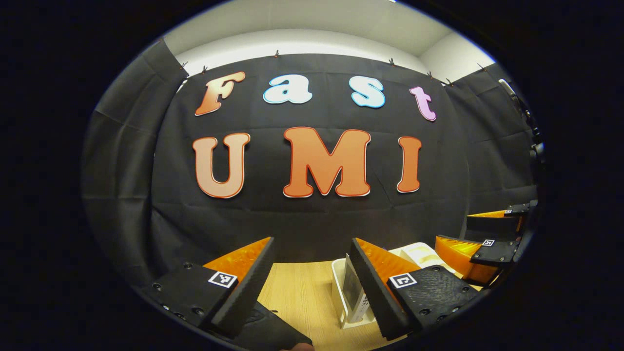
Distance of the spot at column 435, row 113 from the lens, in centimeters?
Approx. 65.1cm

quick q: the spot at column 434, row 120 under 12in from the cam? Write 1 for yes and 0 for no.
0

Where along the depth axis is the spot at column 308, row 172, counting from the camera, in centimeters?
Approx. 63.8cm

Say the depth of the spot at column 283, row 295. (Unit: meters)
Approx. 0.424m

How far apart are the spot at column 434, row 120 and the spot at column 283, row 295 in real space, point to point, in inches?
Approx. 49.7in

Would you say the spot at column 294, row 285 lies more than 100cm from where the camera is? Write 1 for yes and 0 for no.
0

